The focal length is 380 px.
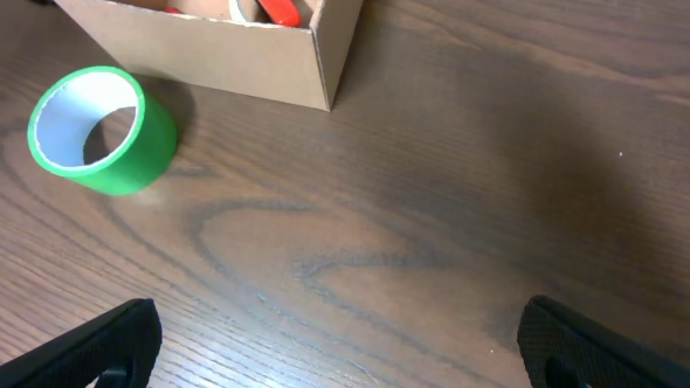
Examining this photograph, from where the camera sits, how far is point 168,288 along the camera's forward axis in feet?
0.915

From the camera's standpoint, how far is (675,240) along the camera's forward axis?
0.269 meters

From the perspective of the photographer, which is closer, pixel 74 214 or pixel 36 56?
pixel 74 214

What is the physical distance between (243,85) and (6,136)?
0.724 ft

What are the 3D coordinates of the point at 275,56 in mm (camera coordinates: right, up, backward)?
(-46, 91, -248)

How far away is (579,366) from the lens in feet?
0.233

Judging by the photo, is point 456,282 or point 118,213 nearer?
point 456,282

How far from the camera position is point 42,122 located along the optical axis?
0.900 ft

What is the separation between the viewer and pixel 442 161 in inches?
11.61

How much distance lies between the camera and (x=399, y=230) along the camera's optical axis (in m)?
0.282

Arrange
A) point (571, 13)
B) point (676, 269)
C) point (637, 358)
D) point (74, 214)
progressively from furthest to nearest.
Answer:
point (571, 13), point (74, 214), point (676, 269), point (637, 358)

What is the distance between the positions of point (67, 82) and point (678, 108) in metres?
0.470

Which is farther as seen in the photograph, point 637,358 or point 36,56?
point 36,56

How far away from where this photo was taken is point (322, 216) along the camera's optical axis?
0.288 metres

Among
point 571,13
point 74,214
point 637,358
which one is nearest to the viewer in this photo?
point 637,358

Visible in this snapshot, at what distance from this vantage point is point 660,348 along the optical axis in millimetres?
250

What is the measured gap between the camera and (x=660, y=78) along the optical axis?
304 mm

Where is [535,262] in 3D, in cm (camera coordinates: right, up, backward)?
(13.4, -4.8, -27.0)

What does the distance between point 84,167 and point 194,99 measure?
0.104 meters

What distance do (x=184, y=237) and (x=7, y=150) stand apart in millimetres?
187

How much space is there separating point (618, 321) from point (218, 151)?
1.032 feet

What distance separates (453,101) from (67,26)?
370mm

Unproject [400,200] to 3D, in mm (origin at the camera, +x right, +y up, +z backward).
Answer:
(42, -5, -288)
